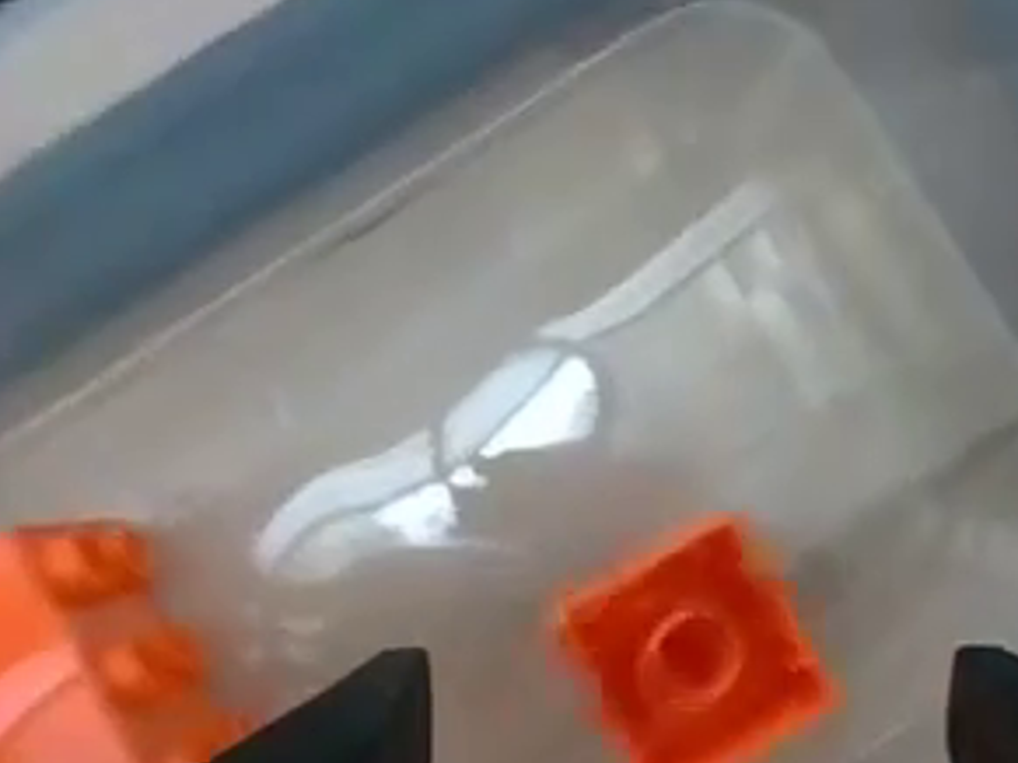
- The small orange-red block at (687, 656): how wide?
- ~3.1 cm
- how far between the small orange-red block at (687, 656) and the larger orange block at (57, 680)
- ~8.4 cm
